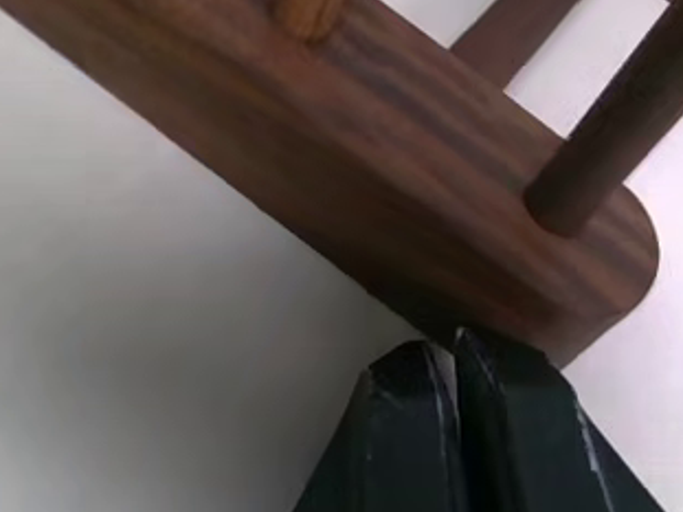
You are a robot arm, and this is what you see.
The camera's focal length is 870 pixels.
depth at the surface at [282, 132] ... 100 mm.
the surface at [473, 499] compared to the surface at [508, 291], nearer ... The surface at [473, 499].
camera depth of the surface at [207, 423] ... 93 mm.
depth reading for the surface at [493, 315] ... 98 mm.
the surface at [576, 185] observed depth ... 90 mm.
